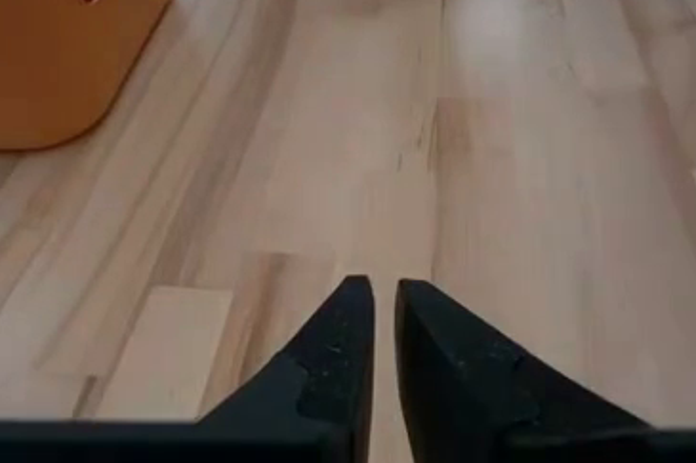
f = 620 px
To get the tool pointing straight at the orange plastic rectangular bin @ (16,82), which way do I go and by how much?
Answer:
189 mm to the left, then 2 mm up
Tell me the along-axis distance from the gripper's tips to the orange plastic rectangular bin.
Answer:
around 246 mm
